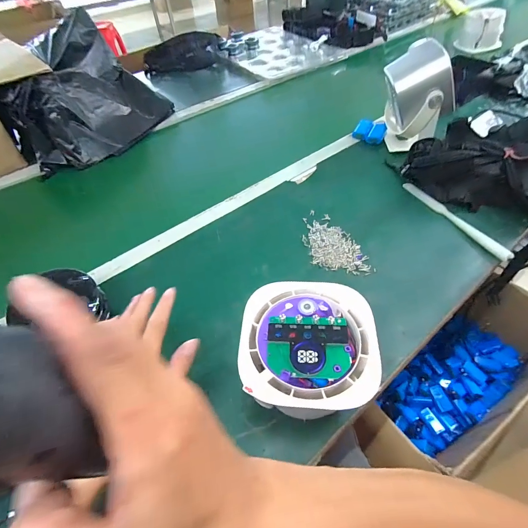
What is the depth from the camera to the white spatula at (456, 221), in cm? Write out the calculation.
Edges: (402, 185), (510, 259)
Real size across the view ≈ 24.0 cm
Size in the image = √((510 - 402)² + (259 - 185)²) = 131 px
Focal length ≈ 310 px
Depth = focal length × real size / size in the image = 310 × 24.0 / 131 = 56.8 cm
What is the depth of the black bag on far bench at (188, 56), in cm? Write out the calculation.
Edges: (143, 57), (222, 50)
Real size across the view ≈ 30.8 cm
Size in the image = √((222 - 143)² + (57 - 50)²) = 79 px
Depth = focal length × real size / size in the image = 310 × 30.8 / 79 = 120.9 cm
